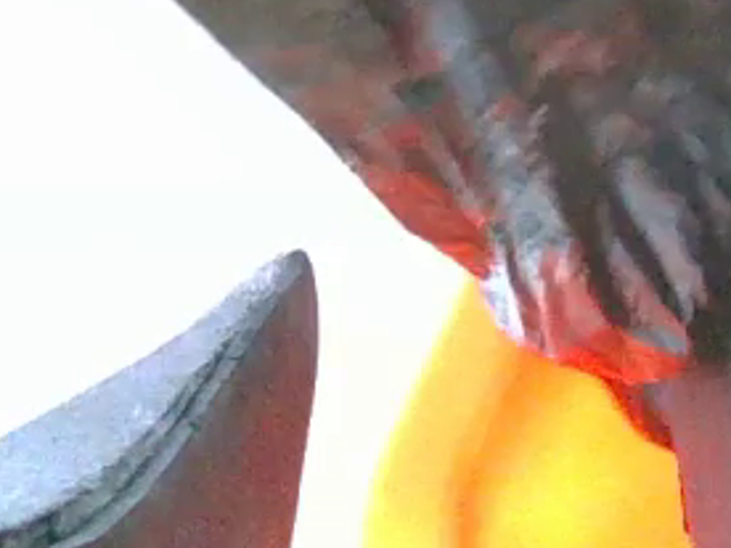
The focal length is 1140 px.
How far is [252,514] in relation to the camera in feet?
0.357

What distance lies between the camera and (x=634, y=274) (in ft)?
0.390

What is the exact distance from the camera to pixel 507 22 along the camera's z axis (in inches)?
4.11

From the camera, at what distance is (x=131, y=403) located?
0.321ft

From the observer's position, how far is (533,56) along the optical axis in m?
0.106

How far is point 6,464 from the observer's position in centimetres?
8.5

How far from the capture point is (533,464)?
0.651 ft

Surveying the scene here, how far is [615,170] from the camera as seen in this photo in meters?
0.112

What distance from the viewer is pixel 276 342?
0.385 feet
